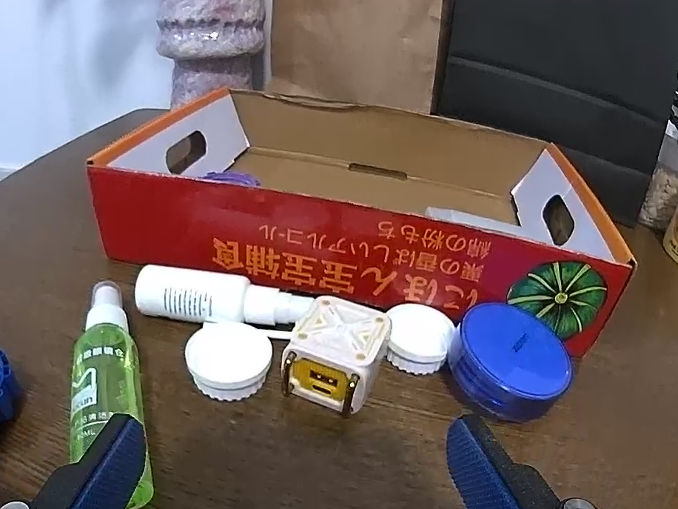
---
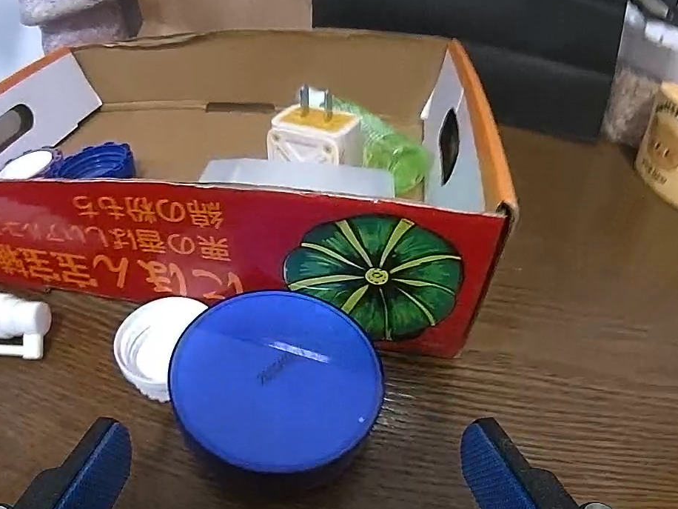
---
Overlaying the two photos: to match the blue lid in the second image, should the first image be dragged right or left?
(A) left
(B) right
A
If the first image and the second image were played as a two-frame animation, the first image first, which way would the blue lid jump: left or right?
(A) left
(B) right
A
